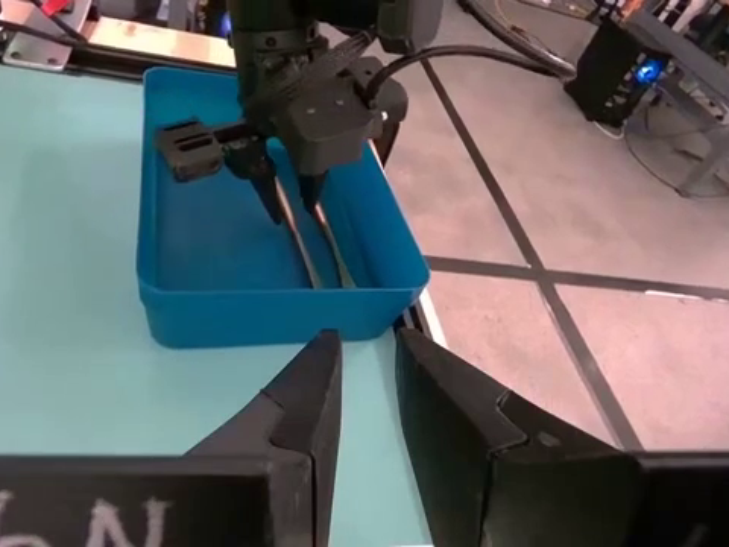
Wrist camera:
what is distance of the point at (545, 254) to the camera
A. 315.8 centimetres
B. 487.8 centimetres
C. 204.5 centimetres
C
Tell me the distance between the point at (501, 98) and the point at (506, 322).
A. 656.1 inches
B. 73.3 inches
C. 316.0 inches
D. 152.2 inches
B
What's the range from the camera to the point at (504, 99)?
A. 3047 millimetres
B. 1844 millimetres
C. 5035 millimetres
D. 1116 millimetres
A
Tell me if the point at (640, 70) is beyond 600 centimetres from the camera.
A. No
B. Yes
A
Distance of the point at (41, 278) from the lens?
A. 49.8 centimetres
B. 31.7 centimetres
B
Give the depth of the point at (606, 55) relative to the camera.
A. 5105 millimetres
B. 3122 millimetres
B
